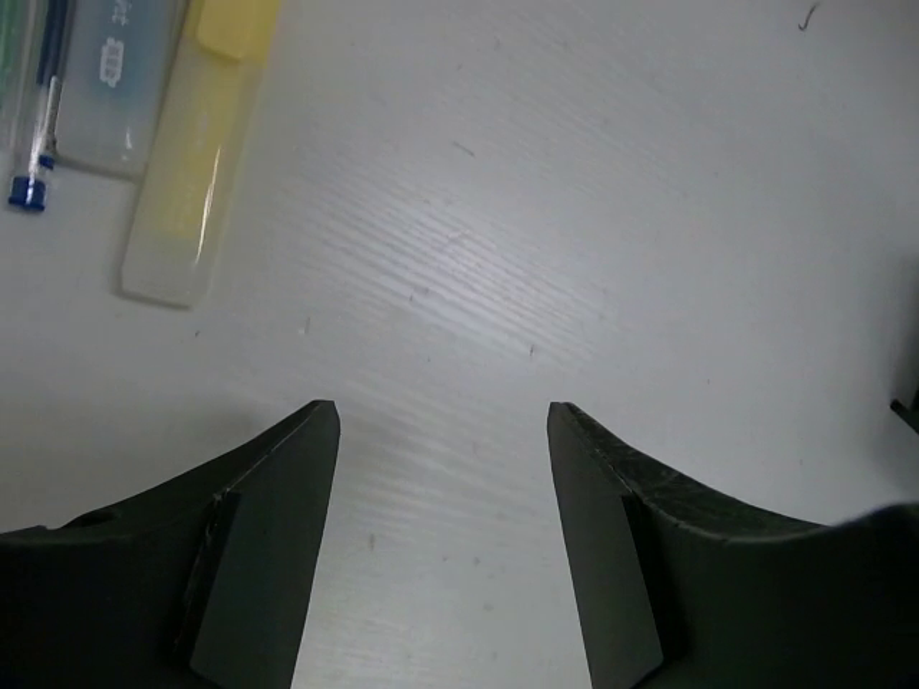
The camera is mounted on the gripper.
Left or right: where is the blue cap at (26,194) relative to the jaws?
Left for the blue cap at (26,194).

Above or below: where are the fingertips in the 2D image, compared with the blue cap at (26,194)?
The fingertips appear below the blue cap at (26,194) in the 2D image.

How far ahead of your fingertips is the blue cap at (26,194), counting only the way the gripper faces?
About 2.0 inches, forward only.

